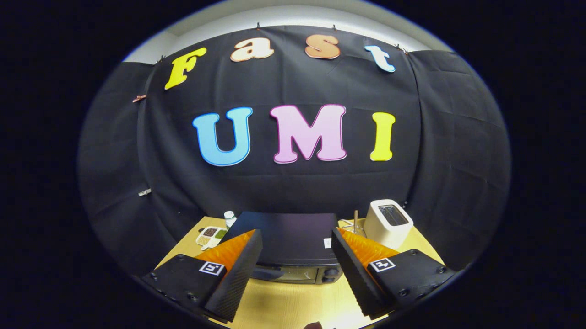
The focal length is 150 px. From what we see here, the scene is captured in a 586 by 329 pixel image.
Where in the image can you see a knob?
(330, 272)

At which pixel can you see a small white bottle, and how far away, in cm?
[230,218], 53.3 cm

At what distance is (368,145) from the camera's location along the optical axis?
0.676 metres

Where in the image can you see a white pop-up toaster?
[388, 222]

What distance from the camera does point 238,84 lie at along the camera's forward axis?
1.838ft

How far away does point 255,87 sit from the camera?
57.1 centimetres

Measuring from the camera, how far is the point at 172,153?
596mm

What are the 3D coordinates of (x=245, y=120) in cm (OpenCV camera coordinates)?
(-23.3, -26.1, 61.8)

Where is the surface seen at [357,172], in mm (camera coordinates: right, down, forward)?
(308, 12, 718)

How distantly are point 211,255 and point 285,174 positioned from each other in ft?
2.050

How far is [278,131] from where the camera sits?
637 mm

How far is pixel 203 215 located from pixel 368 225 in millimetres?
906

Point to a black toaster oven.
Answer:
(288,240)

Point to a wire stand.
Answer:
(355,225)

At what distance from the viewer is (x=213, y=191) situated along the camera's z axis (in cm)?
72.4

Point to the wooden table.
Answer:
[293,303]

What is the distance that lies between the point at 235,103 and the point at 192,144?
334 mm

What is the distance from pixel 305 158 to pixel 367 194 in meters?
0.424

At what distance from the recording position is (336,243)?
0.123 m

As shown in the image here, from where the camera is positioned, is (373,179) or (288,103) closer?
(288,103)

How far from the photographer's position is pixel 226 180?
27.81 inches

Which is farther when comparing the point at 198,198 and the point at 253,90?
the point at 198,198
